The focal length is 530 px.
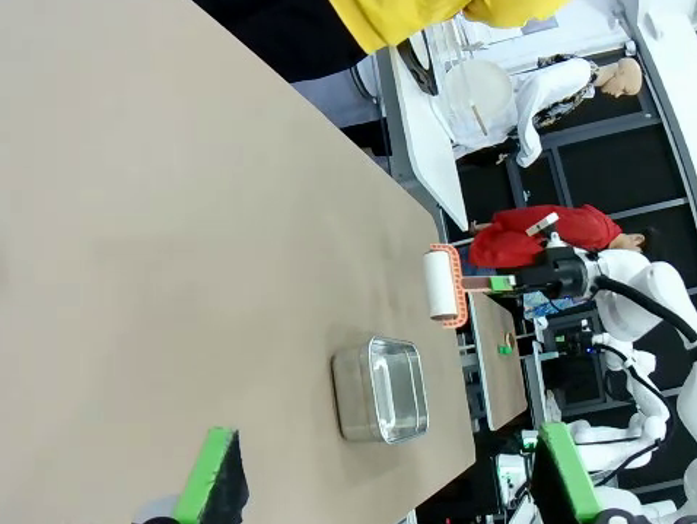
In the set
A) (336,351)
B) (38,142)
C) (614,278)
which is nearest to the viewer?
(38,142)

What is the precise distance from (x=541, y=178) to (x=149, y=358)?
4.807 m

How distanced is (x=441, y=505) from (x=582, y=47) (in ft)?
14.585

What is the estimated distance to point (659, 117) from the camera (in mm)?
4235

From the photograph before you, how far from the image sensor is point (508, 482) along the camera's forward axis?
1978mm

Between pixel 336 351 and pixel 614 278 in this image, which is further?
pixel 614 278

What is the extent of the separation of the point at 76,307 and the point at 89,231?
0.055 meters

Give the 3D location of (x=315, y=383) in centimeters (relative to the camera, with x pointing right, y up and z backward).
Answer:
(-3.7, -13.1, -56.6)

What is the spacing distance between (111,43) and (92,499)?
13.50 inches

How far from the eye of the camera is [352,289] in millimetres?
714

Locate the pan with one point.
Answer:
(381, 388)

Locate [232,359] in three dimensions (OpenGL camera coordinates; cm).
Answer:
(-10.1, -8.3, -44.5)

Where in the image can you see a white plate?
(480, 91)

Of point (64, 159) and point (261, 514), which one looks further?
point (261, 514)

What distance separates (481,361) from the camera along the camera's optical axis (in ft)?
6.686

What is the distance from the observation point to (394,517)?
65.4 cm

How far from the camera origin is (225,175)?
0.502 meters

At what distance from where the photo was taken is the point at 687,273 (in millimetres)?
3969

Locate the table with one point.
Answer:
(105,226)

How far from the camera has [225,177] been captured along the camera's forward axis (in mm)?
501
